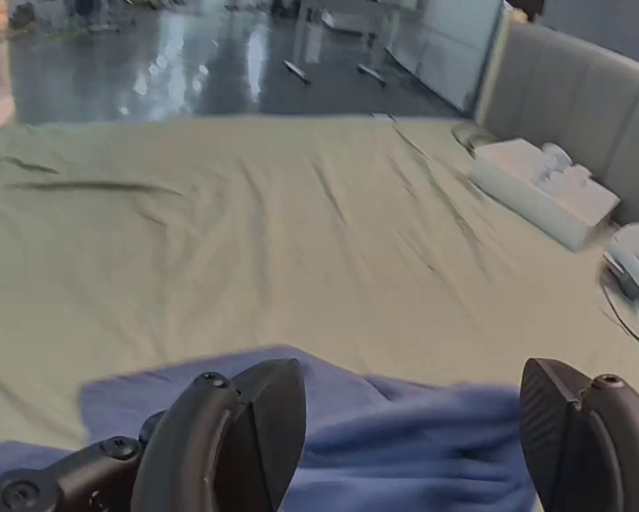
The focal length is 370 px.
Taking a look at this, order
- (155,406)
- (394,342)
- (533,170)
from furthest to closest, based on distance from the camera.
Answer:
(533,170), (394,342), (155,406)

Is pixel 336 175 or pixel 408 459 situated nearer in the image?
pixel 408 459

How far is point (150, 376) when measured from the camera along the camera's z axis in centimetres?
35.0

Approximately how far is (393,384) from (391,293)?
134 mm

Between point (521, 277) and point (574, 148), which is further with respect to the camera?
point (574, 148)

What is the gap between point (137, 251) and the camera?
0.484 m

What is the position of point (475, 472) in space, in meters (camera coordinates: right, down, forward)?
(0.121, 0.195, 0.274)

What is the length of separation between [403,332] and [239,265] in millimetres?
224

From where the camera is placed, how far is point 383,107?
2656mm

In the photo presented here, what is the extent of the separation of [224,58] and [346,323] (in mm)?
3679

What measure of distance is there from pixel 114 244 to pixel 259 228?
0.705 ft

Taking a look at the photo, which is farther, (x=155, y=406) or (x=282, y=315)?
(x=282, y=315)

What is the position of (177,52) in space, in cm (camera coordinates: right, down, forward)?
(-163.0, -203.8, 343.7)

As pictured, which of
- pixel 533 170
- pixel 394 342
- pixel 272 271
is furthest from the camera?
pixel 533 170

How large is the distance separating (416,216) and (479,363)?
29.7 cm

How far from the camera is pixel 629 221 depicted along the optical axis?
0.617 m

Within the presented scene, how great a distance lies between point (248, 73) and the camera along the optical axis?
3031mm

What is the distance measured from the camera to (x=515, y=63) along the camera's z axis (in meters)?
0.863

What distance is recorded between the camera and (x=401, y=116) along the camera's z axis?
8.280 ft

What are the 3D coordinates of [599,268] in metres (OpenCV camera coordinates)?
(0.488, 0.038, 0.529)

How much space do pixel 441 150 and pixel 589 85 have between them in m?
0.411

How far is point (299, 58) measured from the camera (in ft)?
10.485

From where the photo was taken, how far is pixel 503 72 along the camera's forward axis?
91.6 centimetres
